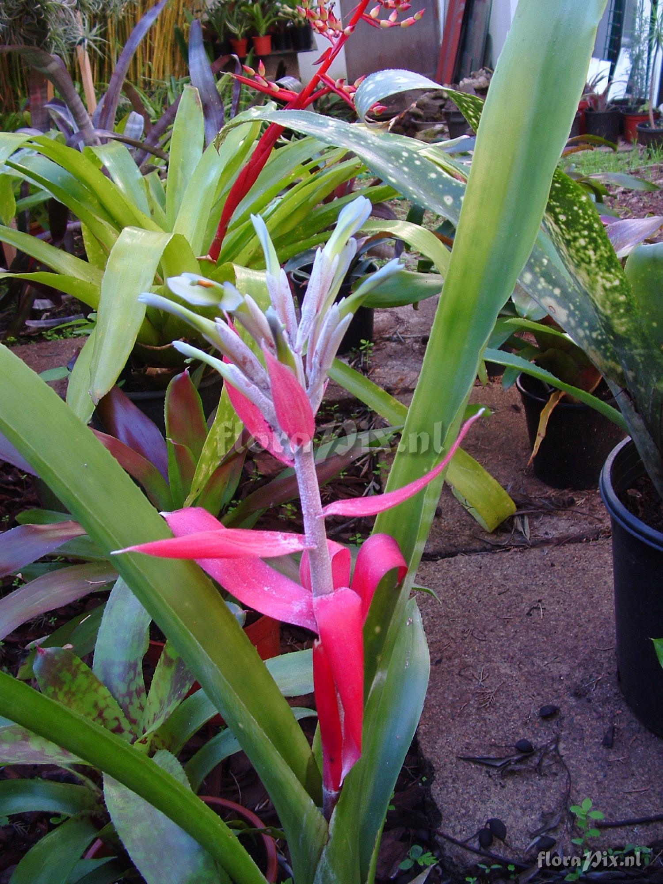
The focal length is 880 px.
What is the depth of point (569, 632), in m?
0.809
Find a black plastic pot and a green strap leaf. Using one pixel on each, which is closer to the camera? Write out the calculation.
Black plastic pot: at (566, 438), depth ≈ 99.5 cm
Green strap leaf: at (123, 303), depth ≈ 70.0 cm
Comparison: 70.0 < 99.5
Closer: green strap leaf
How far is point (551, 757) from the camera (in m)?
0.693
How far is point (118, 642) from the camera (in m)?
0.610
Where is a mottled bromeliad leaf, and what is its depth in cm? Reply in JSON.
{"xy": [123, 651], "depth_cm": 60.8}
